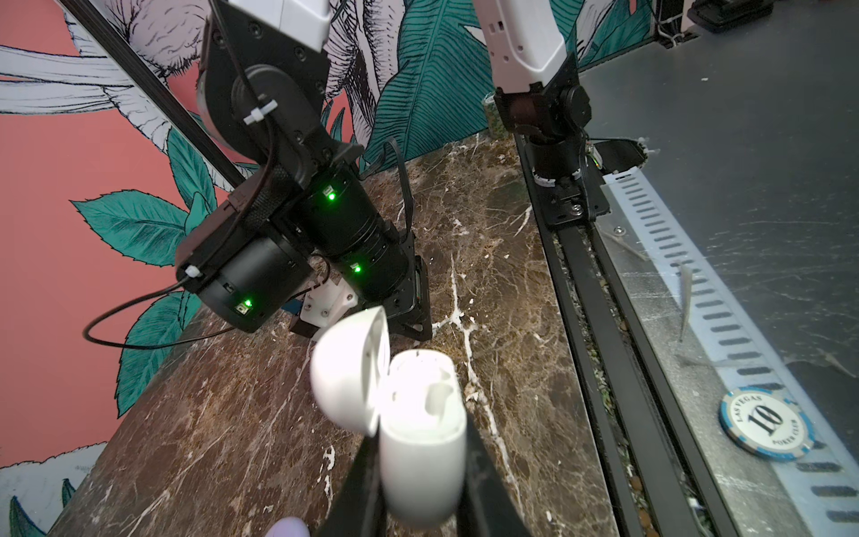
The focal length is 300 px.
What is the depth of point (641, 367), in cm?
25.4
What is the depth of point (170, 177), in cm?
72.8
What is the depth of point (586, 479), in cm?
21.9
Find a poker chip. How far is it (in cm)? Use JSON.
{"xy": [765, 422], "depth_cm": 19.3}
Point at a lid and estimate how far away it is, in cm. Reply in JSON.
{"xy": [350, 360], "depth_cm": 7.2}
